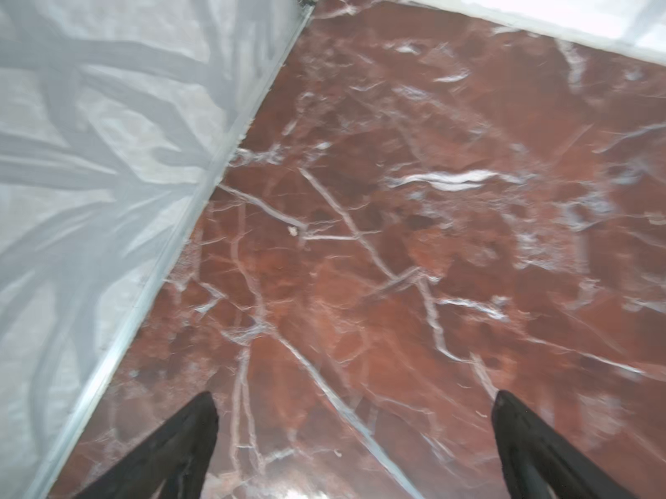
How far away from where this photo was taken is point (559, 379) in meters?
0.21

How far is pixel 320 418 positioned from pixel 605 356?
23.5 centimetres

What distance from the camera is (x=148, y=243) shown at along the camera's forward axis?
333mm

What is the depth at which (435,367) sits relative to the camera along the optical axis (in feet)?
0.75

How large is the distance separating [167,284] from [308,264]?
0.456ft

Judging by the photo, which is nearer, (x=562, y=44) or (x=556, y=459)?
(x=556, y=459)

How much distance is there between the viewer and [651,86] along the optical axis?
0.25 meters

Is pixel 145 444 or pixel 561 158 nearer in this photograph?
pixel 145 444

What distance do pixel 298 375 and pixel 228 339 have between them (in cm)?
7.2

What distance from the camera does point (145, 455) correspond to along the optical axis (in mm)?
72

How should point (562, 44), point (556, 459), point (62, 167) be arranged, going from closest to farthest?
point (556, 459) < point (62, 167) < point (562, 44)

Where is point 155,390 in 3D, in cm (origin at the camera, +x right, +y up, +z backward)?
(-15.6, -11.7, -26.2)

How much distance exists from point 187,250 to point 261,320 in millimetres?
102

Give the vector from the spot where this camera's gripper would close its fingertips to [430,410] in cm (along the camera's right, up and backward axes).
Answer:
(7.3, -7.1, -12.8)

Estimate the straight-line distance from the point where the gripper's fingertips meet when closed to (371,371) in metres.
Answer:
0.15

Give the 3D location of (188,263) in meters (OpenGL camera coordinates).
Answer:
(-0.140, -0.012, -0.286)

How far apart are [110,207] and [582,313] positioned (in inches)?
17.13

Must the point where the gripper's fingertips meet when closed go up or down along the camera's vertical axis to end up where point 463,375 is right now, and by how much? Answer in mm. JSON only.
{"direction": "down", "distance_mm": 47}

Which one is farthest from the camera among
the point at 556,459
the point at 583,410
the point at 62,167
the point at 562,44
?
the point at 562,44

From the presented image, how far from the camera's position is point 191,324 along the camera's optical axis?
0.27 meters

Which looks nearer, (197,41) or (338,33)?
(197,41)

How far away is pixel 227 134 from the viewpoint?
1.222ft

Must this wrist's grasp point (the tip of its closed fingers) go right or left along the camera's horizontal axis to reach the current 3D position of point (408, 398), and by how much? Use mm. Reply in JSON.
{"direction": "right", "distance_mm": 56}

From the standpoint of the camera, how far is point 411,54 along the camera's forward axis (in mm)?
305

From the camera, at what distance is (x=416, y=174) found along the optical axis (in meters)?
0.27

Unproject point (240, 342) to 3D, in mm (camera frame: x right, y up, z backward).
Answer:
(-82, -78, -260)

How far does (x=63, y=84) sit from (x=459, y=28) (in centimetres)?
37.0
